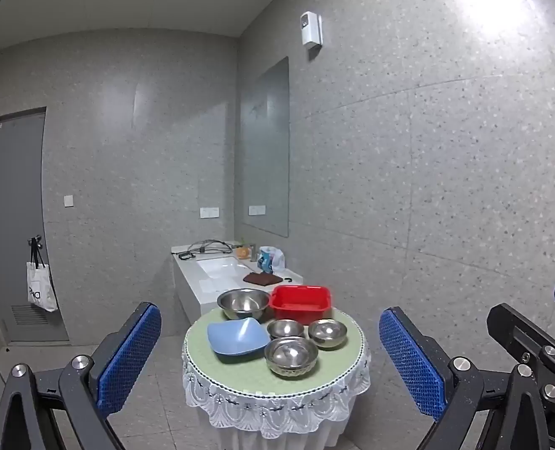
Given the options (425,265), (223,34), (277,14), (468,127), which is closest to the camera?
(468,127)

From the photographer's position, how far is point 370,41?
960 millimetres

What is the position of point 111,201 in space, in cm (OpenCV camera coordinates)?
(-139.8, -20.8, 193.5)

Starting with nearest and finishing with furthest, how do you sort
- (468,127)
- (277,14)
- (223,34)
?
(468,127), (277,14), (223,34)

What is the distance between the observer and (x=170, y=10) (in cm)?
164.7

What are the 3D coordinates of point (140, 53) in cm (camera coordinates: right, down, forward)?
(-126.8, -161.9, 186.3)

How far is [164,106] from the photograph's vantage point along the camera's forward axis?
206.7 cm

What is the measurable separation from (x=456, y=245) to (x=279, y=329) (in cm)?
67.7

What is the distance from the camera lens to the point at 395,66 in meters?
0.88

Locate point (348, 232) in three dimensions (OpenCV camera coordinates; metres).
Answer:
(0.335, 0.033, 1.226)

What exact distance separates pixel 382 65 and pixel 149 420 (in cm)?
224.1

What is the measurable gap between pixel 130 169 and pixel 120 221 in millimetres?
454

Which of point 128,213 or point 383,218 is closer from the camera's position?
point 383,218

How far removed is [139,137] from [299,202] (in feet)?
4.99

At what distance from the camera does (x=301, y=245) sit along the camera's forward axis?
1.58 m

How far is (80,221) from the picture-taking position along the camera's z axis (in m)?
1.80

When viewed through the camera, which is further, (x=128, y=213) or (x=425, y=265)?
(x=128, y=213)

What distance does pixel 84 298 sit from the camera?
185.4 cm

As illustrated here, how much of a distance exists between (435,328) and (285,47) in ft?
6.23

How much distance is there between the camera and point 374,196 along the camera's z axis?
107.2cm

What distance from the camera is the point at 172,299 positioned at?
228.8cm

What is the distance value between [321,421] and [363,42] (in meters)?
1.53

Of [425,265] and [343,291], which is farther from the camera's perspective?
[343,291]
